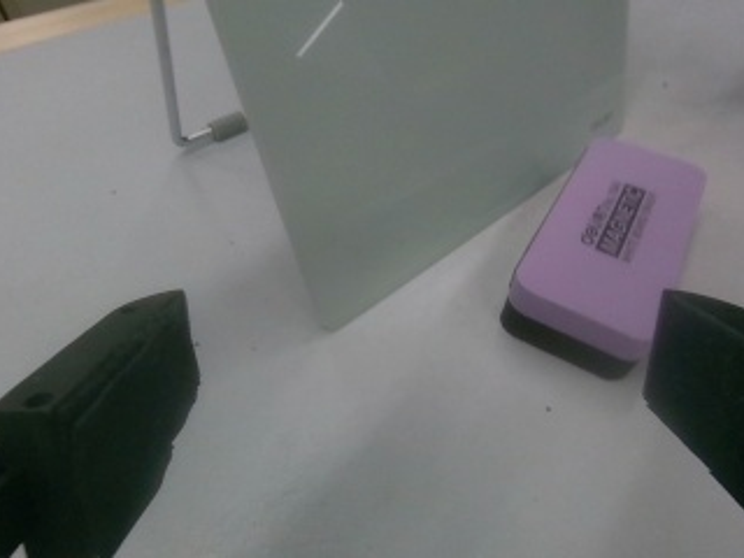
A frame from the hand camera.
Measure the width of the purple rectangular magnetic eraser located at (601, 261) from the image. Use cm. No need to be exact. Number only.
5

